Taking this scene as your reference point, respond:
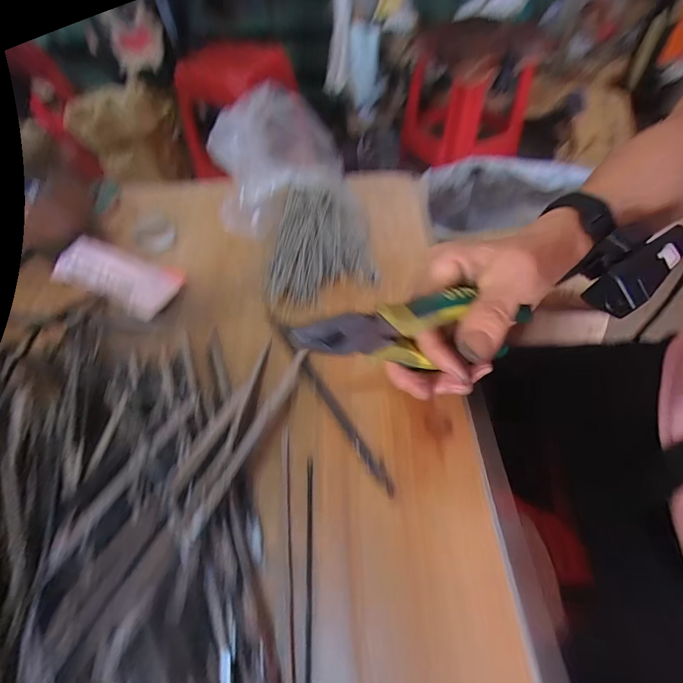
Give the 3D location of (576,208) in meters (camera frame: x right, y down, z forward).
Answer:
(0.162, -0.092, 0.247)

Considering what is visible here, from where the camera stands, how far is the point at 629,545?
1.104 ft

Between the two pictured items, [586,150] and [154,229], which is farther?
[586,150]

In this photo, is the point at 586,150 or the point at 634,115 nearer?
the point at 586,150

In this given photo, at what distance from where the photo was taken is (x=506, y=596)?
0.647 feet

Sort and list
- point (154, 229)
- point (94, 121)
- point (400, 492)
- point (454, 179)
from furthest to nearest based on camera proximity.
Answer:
point (94, 121) > point (454, 179) > point (154, 229) > point (400, 492)

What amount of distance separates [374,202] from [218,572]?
35.5cm

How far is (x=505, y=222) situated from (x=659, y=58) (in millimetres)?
1533

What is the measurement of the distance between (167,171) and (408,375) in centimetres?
148.7

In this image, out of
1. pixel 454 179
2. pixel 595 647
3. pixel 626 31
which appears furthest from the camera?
pixel 626 31

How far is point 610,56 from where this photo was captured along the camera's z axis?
1651 millimetres

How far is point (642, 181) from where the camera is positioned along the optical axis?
267 mm

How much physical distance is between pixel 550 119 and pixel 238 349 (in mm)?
2004

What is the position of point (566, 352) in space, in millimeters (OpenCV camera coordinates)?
(241, 11, 383)

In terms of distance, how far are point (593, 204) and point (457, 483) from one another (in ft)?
0.702

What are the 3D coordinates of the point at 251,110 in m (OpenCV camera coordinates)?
(-0.090, -0.232, 0.358)

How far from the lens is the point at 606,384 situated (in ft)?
1.181

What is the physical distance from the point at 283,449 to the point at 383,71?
200.9 cm

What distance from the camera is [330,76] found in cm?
165.3

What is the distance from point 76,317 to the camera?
13.03 inches

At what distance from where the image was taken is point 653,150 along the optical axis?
0.282 m

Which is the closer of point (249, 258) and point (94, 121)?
point (249, 258)

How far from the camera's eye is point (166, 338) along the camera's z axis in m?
0.310
